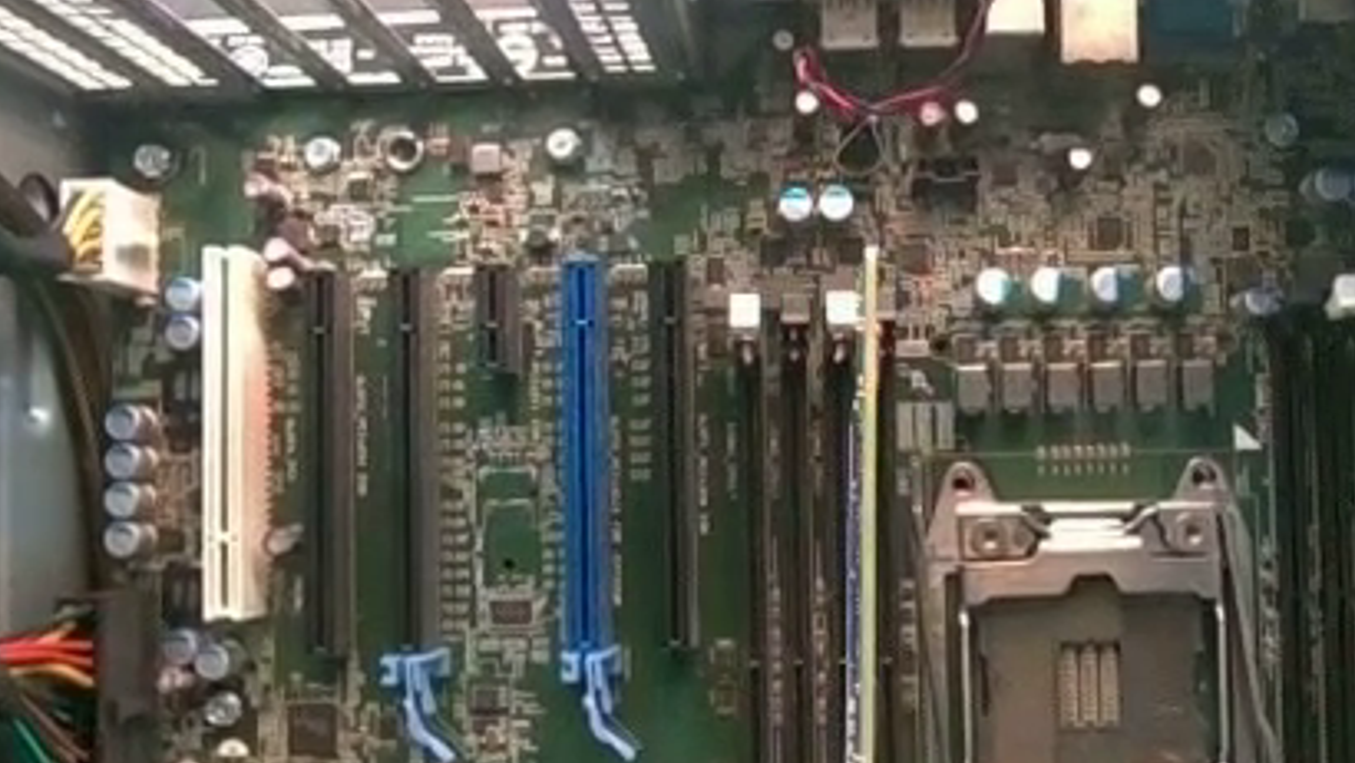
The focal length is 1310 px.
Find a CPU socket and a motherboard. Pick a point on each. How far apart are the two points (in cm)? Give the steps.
CPU socket: at (1095, 721), depth: about 29.9 cm
Motherboard: at (692, 516), depth: about 30.3 cm
Gap in the image plane: about 10.4 cm
Depth gap = 30.3 - 29.9 = 0.4 cm
Straight-line distance = sqrt(gap in the image plane^2 + depth gap^2) = sqrt(10.4^2 + 0.4^2) = 10.4 cm
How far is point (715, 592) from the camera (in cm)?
30.5
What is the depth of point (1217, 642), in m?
0.298
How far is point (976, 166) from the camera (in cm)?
30.3
